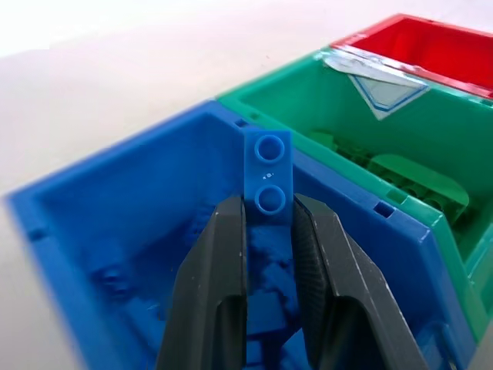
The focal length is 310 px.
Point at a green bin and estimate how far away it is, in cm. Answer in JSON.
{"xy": [390, 159], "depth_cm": 21.8}
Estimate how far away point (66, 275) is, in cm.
11.5
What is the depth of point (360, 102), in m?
0.24
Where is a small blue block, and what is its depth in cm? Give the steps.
Pixel: (267, 185)
Opposite edges: (268, 130), (268, 223)
Span in the image = 223 - 130 = 93 px
True span ≈ 2.8 cm
Distance = focal length * true span / span in the image = 310 * 2.8 / 93 = 9.3 cm
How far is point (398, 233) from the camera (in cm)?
11.7
